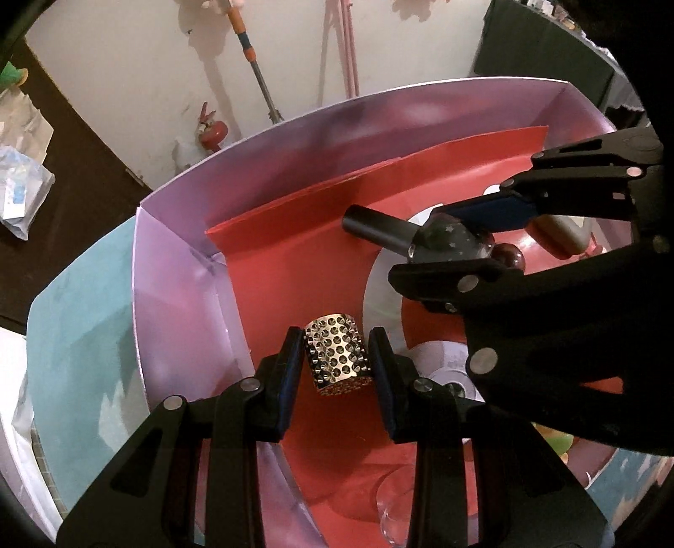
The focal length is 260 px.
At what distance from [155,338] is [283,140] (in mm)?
98

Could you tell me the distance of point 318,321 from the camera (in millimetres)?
116

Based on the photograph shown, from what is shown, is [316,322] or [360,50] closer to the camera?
[316,322]

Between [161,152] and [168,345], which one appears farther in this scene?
[161,152]

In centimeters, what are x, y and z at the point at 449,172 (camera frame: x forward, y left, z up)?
(14.4, -7.2, 6.1)

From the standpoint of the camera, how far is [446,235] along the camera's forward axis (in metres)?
0.106

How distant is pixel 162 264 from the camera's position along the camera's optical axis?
10.3cm

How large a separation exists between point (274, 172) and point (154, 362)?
99 millimetres

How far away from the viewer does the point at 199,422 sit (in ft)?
0.208

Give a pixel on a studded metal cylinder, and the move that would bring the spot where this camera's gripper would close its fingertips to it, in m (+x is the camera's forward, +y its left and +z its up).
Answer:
(337, 355), offset (-0.023, -0.001, -0.002)

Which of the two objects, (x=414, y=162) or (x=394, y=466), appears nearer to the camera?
(x=394, y=466)

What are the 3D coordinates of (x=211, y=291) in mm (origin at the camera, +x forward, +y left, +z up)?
(138, 71, -12)

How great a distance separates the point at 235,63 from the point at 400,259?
3.175 ft

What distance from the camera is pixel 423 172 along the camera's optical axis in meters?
0.139

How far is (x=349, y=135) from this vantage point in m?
0.113

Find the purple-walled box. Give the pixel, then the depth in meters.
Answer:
[177,269], 0.114 meters

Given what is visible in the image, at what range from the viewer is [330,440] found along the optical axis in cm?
11.0

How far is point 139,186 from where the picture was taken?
2.823ft

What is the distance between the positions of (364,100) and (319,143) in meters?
0.029
